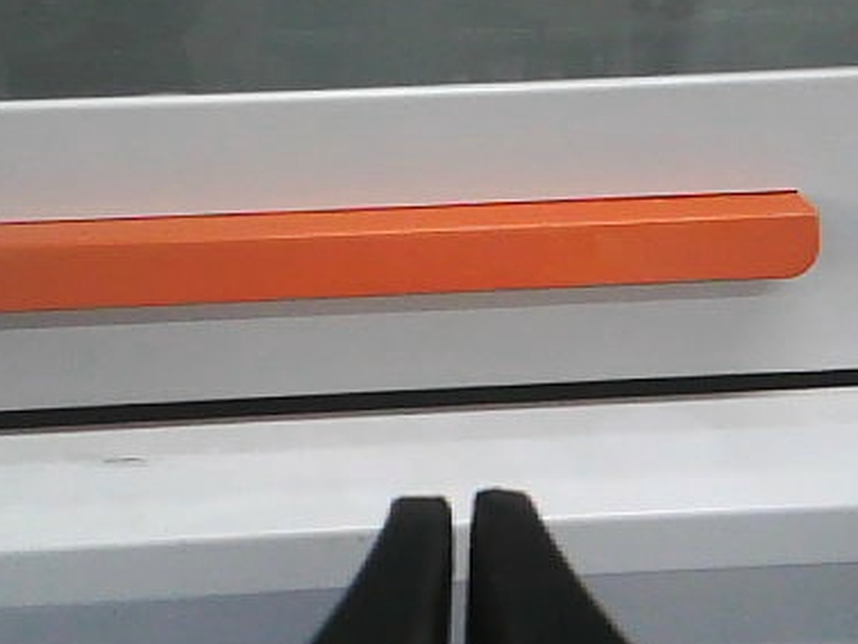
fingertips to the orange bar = 9.7 in
